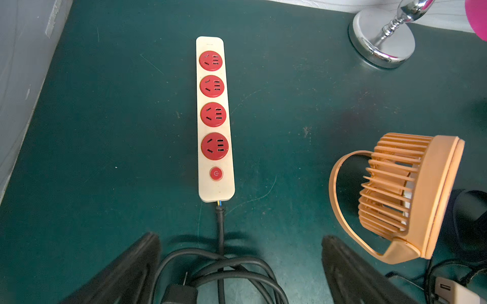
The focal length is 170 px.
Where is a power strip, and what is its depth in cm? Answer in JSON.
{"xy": [214, 118], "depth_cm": 23.4}
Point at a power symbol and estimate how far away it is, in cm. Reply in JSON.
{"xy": [216, 174], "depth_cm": 21.5}
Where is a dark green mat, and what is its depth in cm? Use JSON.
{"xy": [105, 132], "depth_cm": 23.7}
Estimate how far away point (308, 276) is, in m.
0.221
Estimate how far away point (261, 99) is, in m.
0.294
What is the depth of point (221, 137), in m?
0.228
